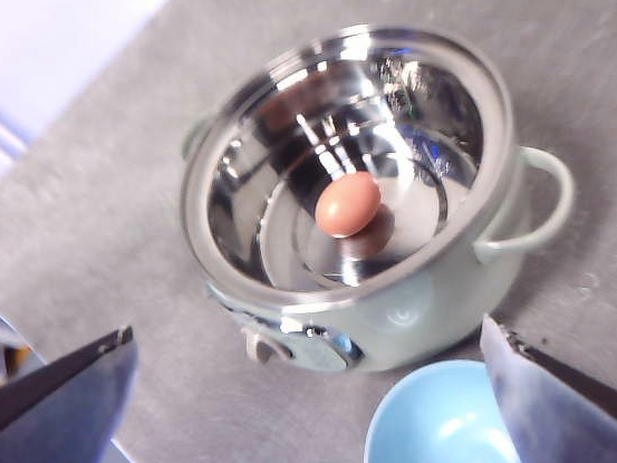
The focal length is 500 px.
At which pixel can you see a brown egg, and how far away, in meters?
[347,203], 0.377 meters

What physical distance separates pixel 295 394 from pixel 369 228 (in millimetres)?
148

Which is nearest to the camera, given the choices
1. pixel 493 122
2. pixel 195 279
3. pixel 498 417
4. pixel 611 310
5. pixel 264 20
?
pixel 493 122

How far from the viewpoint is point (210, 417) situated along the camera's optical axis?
0.424m

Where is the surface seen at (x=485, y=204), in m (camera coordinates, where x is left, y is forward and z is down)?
(-0.097, 0.276, -0.015)

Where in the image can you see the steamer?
(395,311)

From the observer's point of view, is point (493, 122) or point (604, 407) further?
point (493, 122)

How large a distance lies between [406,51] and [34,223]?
54.2 centimetres

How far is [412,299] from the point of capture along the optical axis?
0.283 metres

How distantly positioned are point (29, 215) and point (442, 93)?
22.58 inches

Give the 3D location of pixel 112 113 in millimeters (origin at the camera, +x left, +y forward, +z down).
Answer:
(284, 739, -171)

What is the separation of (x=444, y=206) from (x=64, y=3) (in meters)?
1.209

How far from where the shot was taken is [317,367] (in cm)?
34.3

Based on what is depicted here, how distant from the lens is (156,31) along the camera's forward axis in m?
0.819

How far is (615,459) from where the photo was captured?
0.274 ft

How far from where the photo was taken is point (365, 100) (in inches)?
16.04

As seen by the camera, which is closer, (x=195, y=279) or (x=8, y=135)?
(x=195, y=279)

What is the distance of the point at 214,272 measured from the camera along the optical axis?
0.331 meters

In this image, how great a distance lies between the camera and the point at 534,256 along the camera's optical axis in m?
0.387
